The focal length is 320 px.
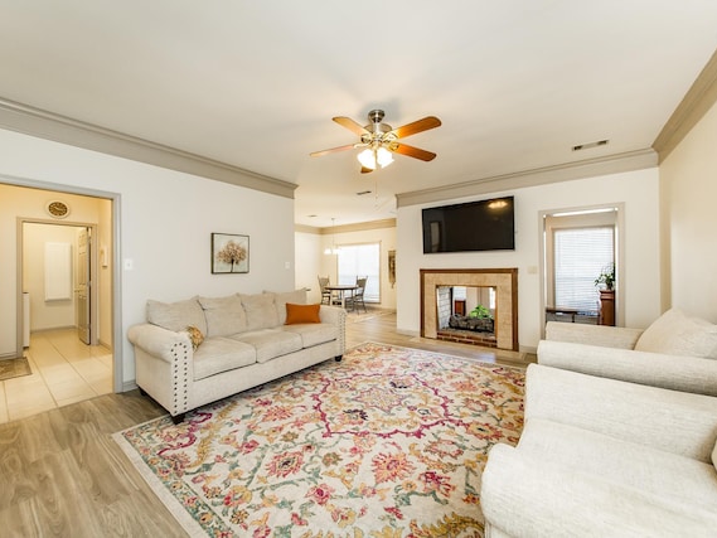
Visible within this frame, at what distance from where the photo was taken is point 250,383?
2.95 metres

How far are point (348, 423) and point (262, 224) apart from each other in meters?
3.04

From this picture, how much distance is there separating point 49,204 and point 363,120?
4.75m

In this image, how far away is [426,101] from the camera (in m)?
2.60

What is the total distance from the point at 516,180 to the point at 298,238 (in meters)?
6.09

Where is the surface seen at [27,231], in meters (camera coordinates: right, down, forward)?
(-6.17, -0.70, 5.67)

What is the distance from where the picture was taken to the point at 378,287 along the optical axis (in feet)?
30.5

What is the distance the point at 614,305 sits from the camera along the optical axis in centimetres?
525

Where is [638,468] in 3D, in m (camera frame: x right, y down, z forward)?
(1.03, 0.74, 1.26)

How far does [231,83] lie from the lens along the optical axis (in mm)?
2286

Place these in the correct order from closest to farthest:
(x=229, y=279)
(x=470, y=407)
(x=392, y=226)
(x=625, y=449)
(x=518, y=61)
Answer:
(x=625, y=449) < (x=518, y=61) < (x=470, y=407) < (x=229, y=279) < (x=392, y=226)

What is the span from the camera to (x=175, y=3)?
1589mm

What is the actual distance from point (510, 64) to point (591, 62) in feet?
1.72

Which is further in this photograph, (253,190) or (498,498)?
(253,190)

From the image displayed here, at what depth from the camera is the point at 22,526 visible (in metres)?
1.47

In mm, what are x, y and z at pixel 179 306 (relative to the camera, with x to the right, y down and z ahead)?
(-1835, 386, 3202)

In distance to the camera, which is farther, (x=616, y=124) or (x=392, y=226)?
(x=392, y=226)

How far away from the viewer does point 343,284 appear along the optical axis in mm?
9902

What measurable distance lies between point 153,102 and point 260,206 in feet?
6.81

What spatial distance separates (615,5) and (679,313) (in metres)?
2.00

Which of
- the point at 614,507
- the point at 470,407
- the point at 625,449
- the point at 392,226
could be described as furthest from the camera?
the point at 392,226

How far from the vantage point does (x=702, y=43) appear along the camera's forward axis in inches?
81.4

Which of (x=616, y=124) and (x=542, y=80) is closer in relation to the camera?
(x=542, y=80)
